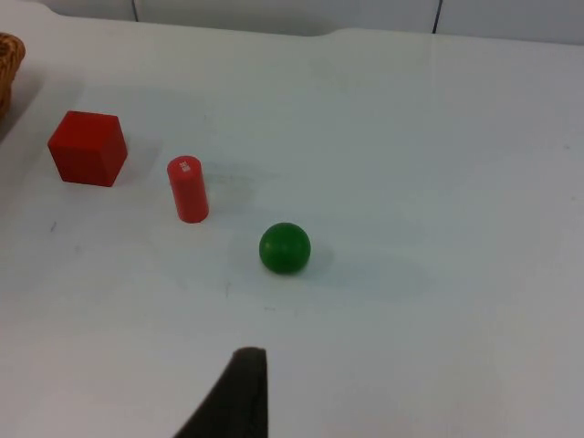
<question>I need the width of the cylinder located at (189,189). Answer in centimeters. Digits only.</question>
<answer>2.8</answer>
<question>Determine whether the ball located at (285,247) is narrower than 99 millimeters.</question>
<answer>Yes</answer>
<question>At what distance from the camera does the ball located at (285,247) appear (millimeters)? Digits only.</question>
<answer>451</answer>
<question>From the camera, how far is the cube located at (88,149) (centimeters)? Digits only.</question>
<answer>50.4</answer>
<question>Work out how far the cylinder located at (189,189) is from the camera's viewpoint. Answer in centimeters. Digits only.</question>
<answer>47.7</answer>
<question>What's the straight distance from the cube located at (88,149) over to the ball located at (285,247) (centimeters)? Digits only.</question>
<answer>20.5</answer>
